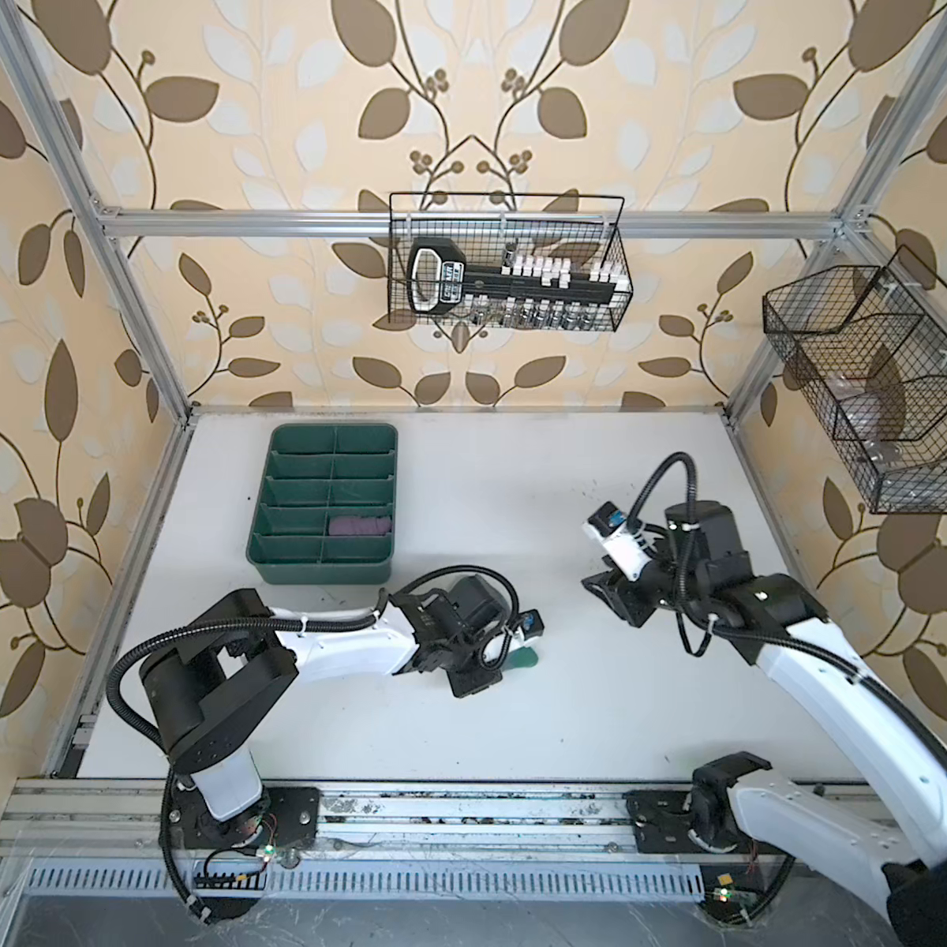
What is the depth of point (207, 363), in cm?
118.0
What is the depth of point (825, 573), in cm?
99.9
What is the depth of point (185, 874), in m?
0.716
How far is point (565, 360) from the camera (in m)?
1.171
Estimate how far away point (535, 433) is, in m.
1.216
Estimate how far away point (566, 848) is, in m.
0.742
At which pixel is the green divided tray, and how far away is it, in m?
(324, 515), 0.982 m
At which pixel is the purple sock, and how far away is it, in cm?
(342, 525), 98.2 cm
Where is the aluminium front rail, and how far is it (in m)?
(40, 819), 0.766 m
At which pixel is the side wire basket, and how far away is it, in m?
(924, 412), 0.747 m
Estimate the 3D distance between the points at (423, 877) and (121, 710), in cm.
46.6
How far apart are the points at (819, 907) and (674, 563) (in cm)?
46.8
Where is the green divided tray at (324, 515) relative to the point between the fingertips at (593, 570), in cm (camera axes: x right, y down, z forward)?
-40.2, -6.1, 18.1
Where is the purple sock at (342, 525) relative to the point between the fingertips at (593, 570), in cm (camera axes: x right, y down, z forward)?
-37.1, -4.5, 18.1
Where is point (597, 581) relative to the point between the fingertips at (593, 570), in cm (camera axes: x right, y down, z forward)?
-2.0, 0.0, -8.0
